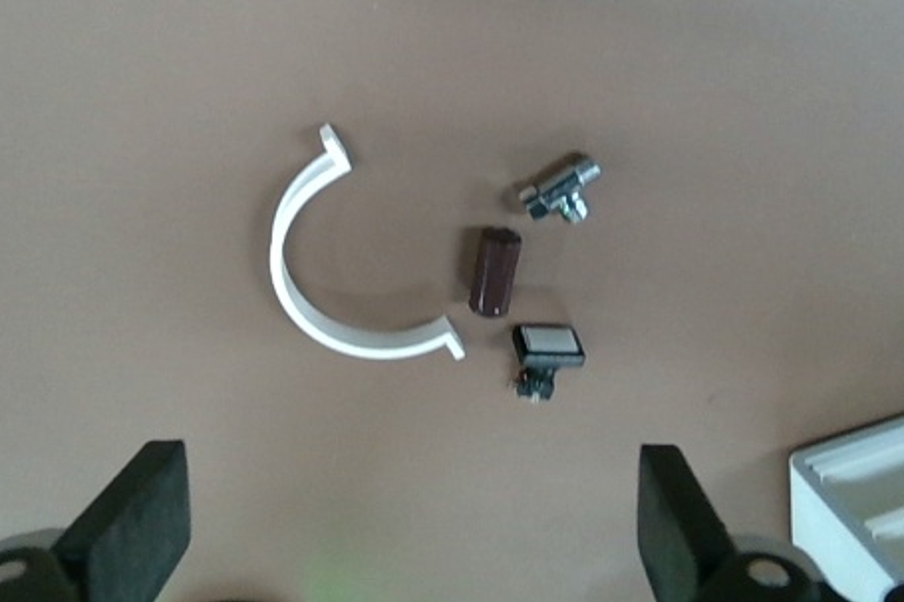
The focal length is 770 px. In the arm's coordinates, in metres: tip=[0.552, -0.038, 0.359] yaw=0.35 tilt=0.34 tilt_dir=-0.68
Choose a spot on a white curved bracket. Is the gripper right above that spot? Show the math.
White curved bracket: pixel (378, 346)
Going straight down, the gripper lands at: (341, 89)
Gap right in the image ~ 0.013 m
Gap up in the image ~ -0.190 m
Image right, in the arm's axes = (cos(yaw), sin(yaw)) = (cos(0.35), sin(0.35)) = (0.939, 0.343)
Image up, in the arm's axes = (-sin(yaw), cos(yaw)) = (-0.343, 0.939)
Move = gap right * image right + gap up * image up = 0.013 * (0.939, 0.343) + (-0.190) * (-0.343, 0.939) = (0.077, -0.174) m
Target = tip + move = (0.552, -0.038) + (0.077, -0.174) = (0.629, -0.212) m
Distance to move = sqrt(0.077**2 + (-0.174)**2) = 0.190 m
Lined up (within 0.02 m)? 0.190 >= 0.02, so no
